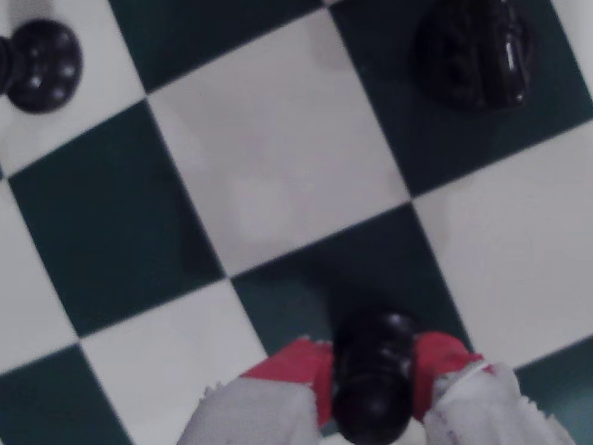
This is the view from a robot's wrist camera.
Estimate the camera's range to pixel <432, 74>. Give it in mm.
Around 113 mm.

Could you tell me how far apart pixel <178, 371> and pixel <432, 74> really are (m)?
About 0.076 m apart.

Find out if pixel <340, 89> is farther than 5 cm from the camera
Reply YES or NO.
YES

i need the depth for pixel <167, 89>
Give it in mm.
Pixel <167, 89> sits about 132 mm away.

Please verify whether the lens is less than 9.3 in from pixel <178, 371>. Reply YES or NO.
YES

